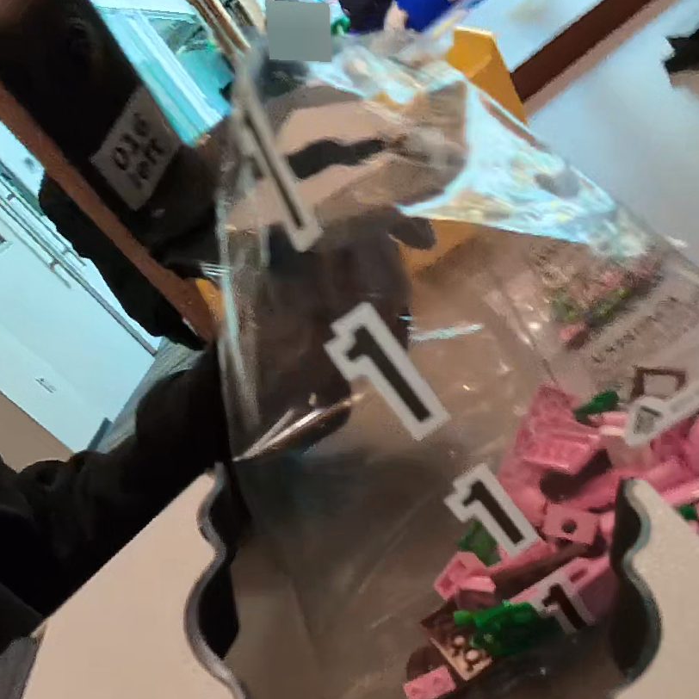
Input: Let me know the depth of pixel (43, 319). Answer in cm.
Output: Approx. 508.1 centimetres
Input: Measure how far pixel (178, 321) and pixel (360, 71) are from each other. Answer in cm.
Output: Approx. 245.3 centimetres
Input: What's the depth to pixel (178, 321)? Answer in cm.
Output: Approx. 256.8 centimetres
